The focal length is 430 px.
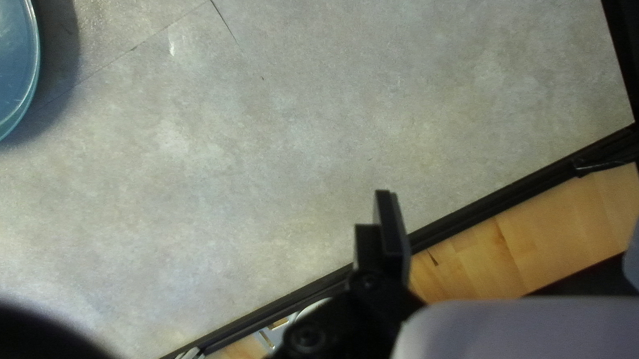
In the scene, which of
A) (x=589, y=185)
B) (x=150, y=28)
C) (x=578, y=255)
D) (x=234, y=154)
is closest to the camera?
(x=150, y=28)

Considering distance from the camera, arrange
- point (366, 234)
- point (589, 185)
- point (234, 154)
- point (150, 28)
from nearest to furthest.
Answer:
point (366, 234) → point (150, 28) → point (234, 154) → point (589, 185)

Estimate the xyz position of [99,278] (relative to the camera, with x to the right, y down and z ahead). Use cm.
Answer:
(-24.3, 11.0, 47.6)

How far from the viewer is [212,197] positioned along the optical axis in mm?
443

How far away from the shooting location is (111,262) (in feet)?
1.54

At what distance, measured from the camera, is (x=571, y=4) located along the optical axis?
1.255 feet

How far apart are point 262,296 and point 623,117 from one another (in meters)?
0.42

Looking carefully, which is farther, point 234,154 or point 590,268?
point 590,268

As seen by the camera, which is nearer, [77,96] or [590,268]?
[77,96]

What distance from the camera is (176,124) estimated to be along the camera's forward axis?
0.41 meters

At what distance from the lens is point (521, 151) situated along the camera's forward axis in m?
0.43

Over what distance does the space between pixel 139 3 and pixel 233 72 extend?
0.10 metres

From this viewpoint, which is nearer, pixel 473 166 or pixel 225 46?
pixel 225 46

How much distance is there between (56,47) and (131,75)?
67mm

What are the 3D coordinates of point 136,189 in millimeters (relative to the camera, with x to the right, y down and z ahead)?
(-186, 10, 437)

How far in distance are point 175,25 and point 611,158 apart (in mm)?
431

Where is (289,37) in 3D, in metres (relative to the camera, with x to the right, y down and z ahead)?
(-0.027, -0.128, 0.385)

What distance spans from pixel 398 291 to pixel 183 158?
1.189 feet

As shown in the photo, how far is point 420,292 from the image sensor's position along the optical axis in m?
0.51

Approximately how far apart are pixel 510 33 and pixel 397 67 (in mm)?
107

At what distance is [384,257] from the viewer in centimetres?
11.2

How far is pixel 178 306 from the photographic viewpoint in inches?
19.48

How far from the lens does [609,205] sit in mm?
466
